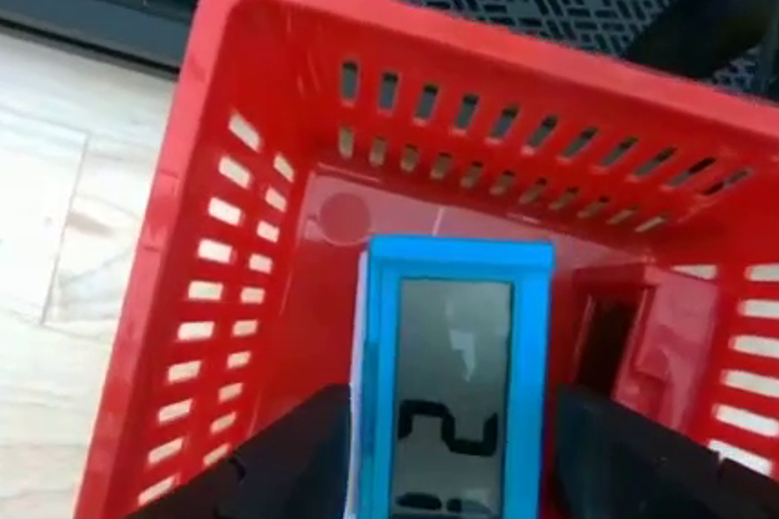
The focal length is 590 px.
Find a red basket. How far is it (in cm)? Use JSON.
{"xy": [266, 249], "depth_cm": 13.0}
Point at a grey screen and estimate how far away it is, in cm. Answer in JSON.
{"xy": [454, 403], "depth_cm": 10.4}
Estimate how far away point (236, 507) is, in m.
0.06
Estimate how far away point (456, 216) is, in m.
0.15
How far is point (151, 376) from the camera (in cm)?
9.2
